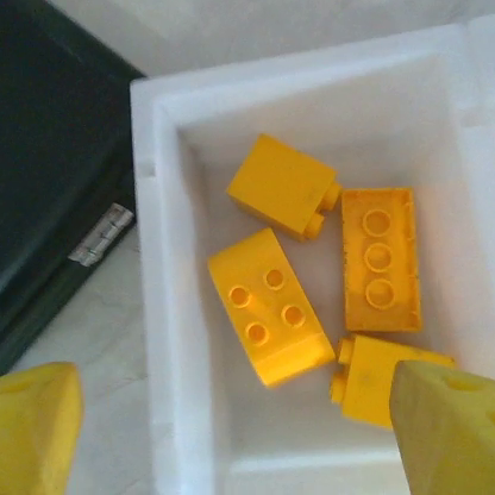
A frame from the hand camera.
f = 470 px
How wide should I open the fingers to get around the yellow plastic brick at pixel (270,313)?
1.2 inches
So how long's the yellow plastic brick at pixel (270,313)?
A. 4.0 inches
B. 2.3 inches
B.
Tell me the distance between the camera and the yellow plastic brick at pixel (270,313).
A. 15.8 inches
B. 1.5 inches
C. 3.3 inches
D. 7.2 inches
D.
